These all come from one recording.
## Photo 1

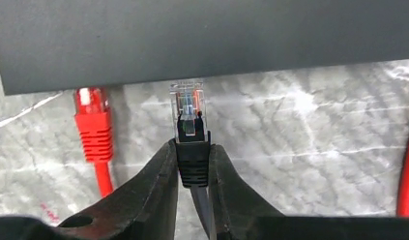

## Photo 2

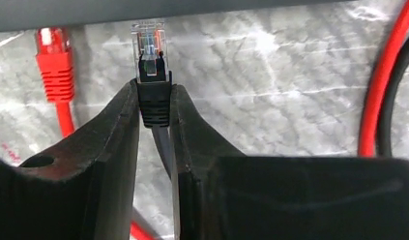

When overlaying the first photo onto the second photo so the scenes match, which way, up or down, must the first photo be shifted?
up
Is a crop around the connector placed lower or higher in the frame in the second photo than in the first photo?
higher
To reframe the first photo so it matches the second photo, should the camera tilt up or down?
down
